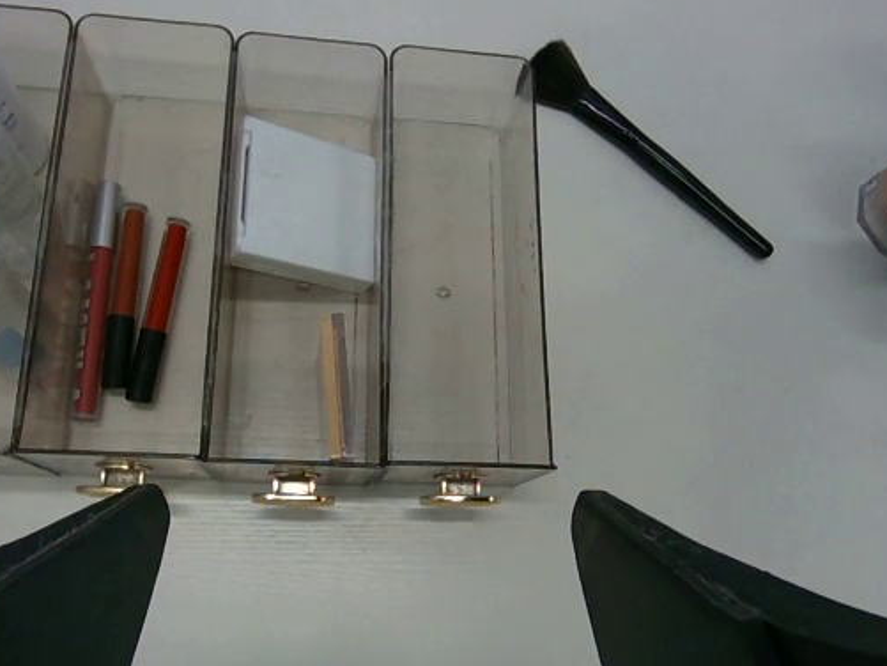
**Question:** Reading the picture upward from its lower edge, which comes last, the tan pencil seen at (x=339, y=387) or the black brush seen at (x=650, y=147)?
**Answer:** The black brush.

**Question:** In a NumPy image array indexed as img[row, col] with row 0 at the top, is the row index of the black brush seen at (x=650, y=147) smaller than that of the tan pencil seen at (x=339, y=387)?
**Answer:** Yes.

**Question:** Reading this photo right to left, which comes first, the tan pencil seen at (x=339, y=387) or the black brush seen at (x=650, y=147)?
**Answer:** The black brush.

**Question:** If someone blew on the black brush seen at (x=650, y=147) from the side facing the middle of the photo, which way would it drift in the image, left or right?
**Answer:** Right.

